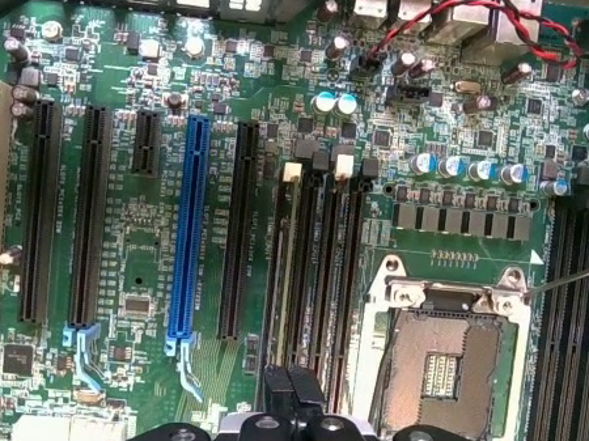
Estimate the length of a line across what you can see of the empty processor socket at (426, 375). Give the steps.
Actual size ≈ 5.1 cm
Opposite edges: (381, 371), (493, 382)
Size in the image = √((493 − 381)² + (382 − 371)²) = 113 px
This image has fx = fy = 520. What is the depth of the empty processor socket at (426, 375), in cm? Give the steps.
Depth = focal length × actual size / size in the image = 520 × 5.1 / 113 = 23.5 cm
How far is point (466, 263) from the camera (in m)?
0.23
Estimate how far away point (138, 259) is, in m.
0.22
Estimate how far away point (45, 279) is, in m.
0.21
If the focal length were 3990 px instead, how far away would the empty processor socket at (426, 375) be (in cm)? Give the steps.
Depth = focal length × actual size / size in the image = 3990 × 5.1 / 113 = 180.1 cm
